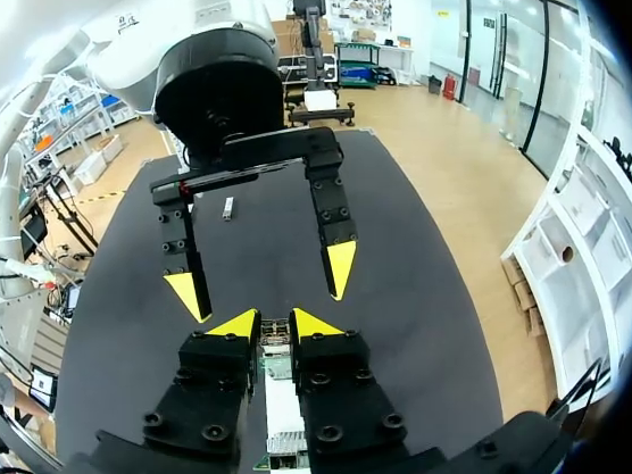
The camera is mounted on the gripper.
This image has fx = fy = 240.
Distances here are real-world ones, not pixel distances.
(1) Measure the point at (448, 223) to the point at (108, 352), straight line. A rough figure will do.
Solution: 1.71 metres
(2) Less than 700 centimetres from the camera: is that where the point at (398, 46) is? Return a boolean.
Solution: true
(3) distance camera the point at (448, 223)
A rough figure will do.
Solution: 1.42 metres
